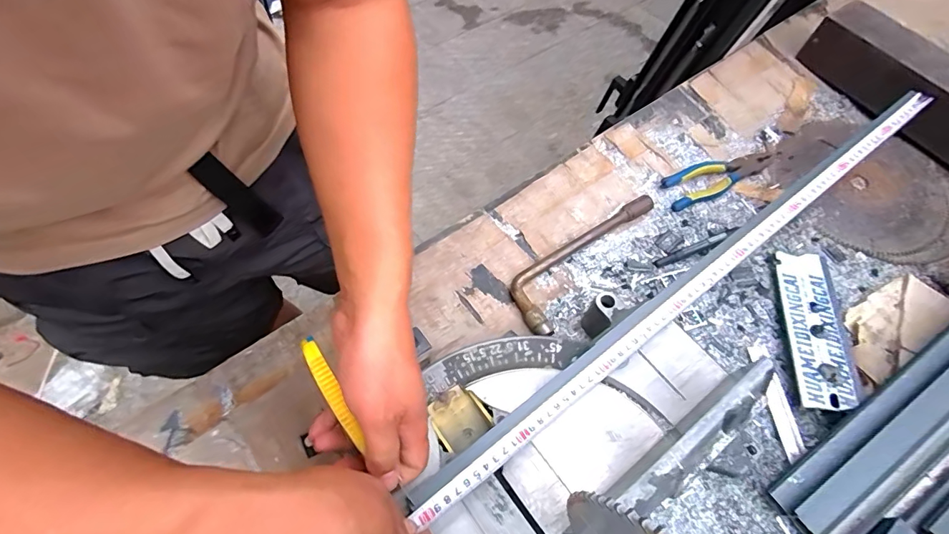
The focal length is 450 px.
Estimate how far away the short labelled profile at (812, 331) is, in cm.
54.5
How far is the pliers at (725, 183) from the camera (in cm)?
66.3
